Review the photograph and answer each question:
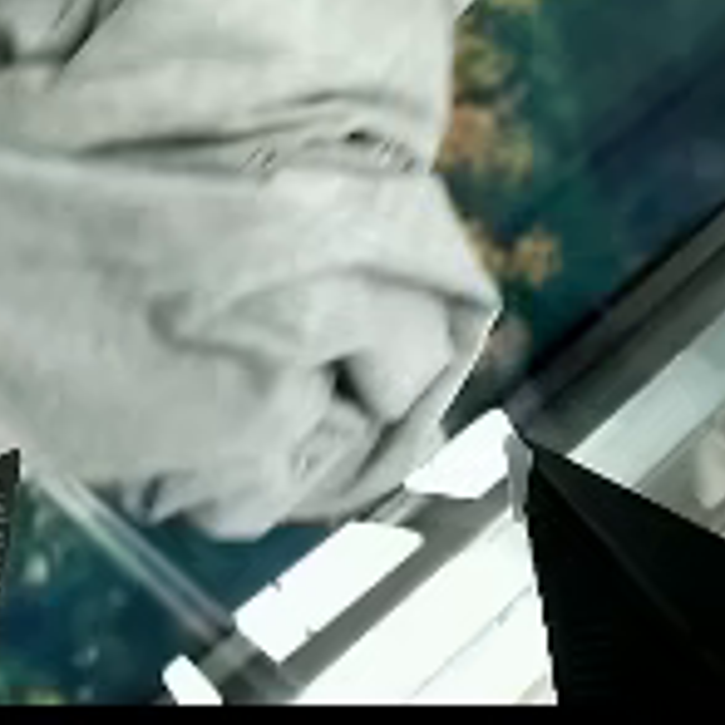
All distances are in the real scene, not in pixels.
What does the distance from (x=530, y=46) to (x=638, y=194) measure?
78 millimetres

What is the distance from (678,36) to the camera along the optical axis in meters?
0.441

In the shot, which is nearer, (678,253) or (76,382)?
(76,382)

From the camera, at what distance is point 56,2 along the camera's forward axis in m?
0.310

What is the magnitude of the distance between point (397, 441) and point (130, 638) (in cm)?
11.1

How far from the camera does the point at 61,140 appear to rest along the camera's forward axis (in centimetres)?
31.5

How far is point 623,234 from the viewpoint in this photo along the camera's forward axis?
0.450 m

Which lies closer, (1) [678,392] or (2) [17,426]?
(2) [17,426]

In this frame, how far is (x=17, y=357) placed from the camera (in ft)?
1.063

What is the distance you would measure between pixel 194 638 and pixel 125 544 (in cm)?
4.4

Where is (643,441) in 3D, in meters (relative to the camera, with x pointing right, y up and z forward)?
(0.111, -0.031, 0.482)

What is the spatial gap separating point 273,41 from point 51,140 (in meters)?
0.071

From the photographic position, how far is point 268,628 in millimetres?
401

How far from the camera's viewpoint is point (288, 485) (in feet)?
1.274

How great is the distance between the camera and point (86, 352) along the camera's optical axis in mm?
333

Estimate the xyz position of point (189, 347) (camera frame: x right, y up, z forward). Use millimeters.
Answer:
(-51, 4, 346)

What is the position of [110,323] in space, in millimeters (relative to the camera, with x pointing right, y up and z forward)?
(-72, 11, 334)

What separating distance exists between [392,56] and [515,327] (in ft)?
0.375

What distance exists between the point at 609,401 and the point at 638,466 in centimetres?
3.4

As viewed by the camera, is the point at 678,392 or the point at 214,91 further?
the point at 678,392

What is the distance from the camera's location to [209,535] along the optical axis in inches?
14.95
